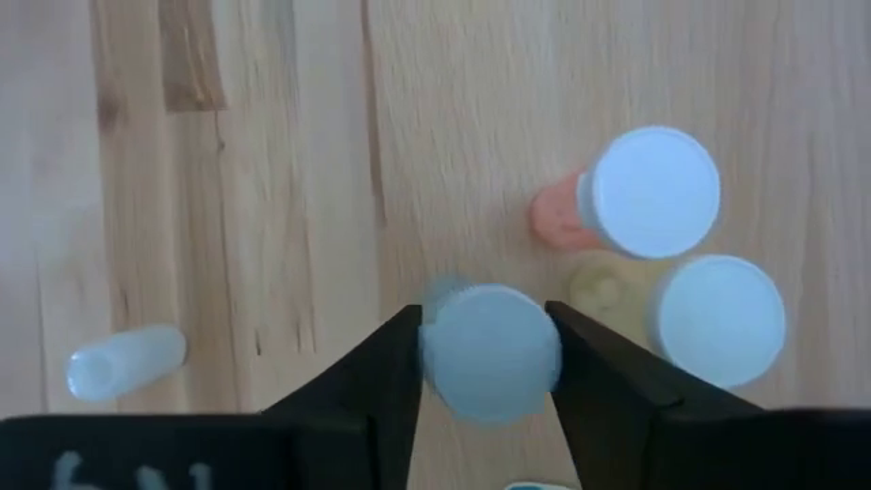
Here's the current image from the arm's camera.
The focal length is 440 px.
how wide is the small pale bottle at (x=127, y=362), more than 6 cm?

no

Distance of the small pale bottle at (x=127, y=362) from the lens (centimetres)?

around 23.1 cm

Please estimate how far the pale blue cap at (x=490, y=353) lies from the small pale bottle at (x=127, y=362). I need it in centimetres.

around 23.1 cm

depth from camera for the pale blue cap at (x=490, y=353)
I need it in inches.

around 3.4 in

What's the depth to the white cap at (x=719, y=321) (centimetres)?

around 9.0 cm

